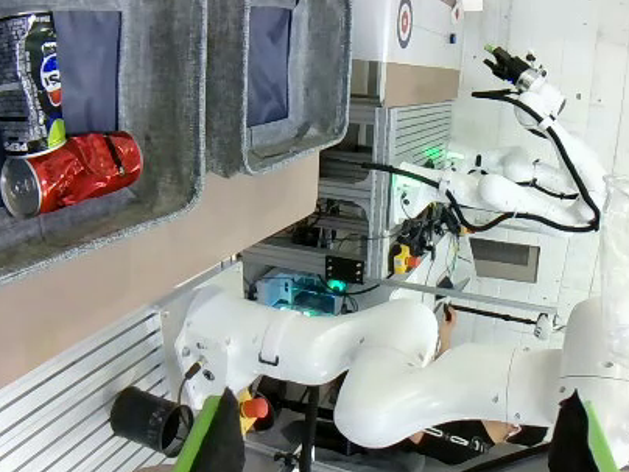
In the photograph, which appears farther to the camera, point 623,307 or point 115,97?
point 115,97

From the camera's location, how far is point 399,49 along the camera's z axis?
180.8 centimetres

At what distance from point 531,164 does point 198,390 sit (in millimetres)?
2021

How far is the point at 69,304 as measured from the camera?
0.506 meters

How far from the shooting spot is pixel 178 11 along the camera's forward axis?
0.500 meters

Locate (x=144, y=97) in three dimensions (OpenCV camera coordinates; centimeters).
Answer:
(-16.9, -13.7, 53.2)

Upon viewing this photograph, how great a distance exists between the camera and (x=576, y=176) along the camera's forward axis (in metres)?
1.619

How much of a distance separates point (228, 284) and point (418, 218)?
120.5cm

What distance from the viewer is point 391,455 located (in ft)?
8.799

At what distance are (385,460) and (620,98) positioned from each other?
2.412 meters

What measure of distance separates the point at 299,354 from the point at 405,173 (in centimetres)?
113.1

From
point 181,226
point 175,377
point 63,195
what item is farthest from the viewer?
point 175,377

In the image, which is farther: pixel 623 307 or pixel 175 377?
pixel 175 377

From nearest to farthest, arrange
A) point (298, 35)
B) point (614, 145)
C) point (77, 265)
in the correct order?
point (77, 265), point (298, 35), point (614, 145)

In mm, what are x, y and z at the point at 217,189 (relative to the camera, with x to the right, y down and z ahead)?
(-123, -59, 707)

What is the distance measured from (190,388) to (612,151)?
295.0cm

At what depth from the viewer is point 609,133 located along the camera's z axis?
9.760 feet

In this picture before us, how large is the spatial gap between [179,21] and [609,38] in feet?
10.198

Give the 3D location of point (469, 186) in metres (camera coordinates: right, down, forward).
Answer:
(0.512, -0.169, 1.831)

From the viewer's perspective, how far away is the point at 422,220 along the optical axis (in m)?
2.122

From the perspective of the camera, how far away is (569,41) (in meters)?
2.953

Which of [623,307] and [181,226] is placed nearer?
[623,307]

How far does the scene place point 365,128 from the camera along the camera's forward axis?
196.6 centimetres
